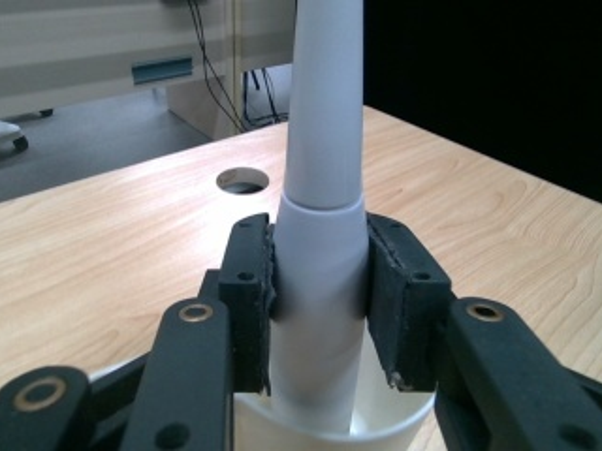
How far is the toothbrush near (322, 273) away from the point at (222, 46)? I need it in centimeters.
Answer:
About 150.5 centimeters apart.
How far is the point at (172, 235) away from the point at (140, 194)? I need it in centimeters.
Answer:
About 6.7 centimeters apart.
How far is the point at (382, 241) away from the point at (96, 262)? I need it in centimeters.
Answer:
About 24.7 centimeters apart.
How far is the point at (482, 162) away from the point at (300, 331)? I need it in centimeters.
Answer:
About 40.9 centimeters apart.
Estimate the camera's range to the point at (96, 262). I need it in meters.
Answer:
Estimated at 0.278 meters.
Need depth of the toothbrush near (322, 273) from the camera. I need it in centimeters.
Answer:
9.1 centimeters from the camera.
